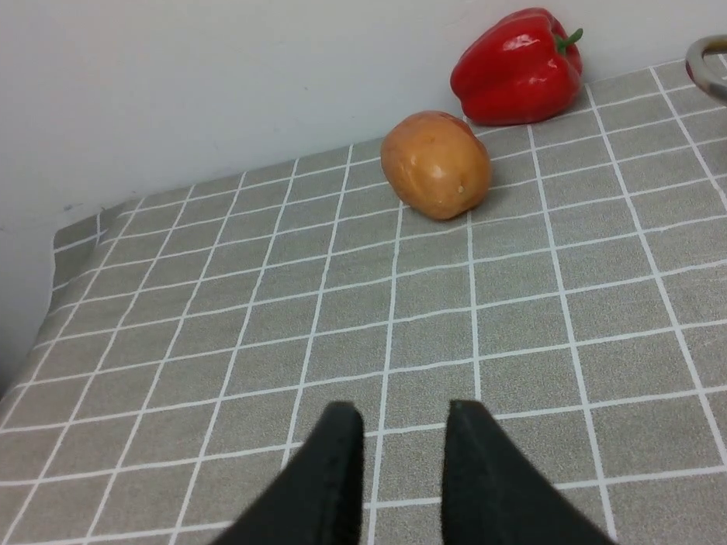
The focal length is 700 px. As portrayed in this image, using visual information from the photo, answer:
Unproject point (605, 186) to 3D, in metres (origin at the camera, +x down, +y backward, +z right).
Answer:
(-0.052, -0.422, 0.147)

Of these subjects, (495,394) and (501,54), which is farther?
(501,54)

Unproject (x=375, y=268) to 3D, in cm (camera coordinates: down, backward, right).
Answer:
(-0.2, -42.6, 0.7)

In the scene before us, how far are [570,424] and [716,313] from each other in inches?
3.57

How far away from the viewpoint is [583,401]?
0.998ft

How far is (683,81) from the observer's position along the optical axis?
0.488 metres

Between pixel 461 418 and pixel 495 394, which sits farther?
pixel 495 394

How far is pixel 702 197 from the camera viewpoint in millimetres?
387

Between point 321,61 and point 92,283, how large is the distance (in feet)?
0.769

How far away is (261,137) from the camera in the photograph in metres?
0.577

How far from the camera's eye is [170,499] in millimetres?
332

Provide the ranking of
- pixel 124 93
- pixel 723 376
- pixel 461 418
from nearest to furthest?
pixel 461 418, pixel 723 376, pixel 124 93

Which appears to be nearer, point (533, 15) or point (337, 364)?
point (337, 364)

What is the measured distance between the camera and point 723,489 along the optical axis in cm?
25.6

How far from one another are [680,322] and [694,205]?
3.66 inches

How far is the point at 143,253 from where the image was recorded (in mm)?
525

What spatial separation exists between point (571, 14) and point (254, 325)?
31.8 cm

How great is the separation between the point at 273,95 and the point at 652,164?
0.288m

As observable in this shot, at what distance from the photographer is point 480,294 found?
379 millimetres

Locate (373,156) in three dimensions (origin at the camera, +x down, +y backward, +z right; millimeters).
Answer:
(-89, -541, 8)

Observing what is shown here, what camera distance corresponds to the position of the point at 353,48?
0.526m

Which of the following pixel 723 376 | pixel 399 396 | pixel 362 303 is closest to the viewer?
pixel 723 376

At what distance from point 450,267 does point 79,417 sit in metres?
0.225
